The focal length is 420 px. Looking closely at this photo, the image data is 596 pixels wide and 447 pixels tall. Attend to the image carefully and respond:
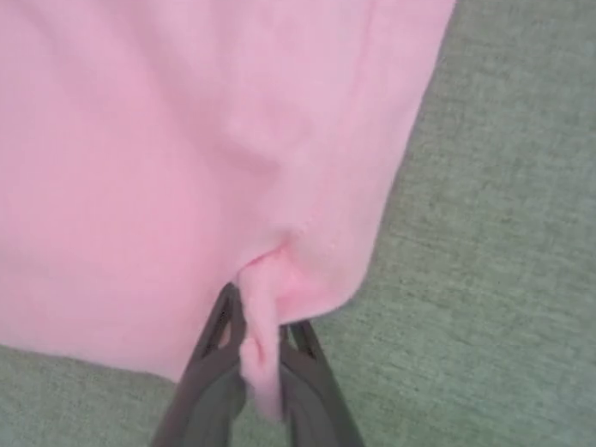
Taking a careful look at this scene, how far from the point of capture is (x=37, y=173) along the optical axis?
0.374 ft

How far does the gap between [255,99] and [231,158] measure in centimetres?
1.5

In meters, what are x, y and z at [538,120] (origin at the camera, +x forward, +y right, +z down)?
(0.101, 0.052, -0.022)

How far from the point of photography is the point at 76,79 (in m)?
0.11

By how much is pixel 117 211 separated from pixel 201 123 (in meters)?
0.03

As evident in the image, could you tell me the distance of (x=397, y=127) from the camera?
102mm

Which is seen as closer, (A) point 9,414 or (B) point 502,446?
(B) point 502,446

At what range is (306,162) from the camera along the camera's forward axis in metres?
0.10

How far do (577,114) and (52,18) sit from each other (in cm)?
13.3

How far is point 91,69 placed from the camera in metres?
0.11

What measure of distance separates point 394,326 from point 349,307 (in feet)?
0.04

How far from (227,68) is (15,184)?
7.1 cm

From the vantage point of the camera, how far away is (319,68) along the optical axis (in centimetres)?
10.2

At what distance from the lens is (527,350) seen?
98 millimetres

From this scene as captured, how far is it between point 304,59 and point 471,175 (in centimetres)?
4.6

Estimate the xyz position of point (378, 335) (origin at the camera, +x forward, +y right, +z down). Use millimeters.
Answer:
(102, 19, 26)

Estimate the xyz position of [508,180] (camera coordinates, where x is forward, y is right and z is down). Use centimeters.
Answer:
(10.1, 4.6, -0.9)

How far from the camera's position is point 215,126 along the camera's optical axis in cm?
10.5

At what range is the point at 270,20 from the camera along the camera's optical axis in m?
0.10
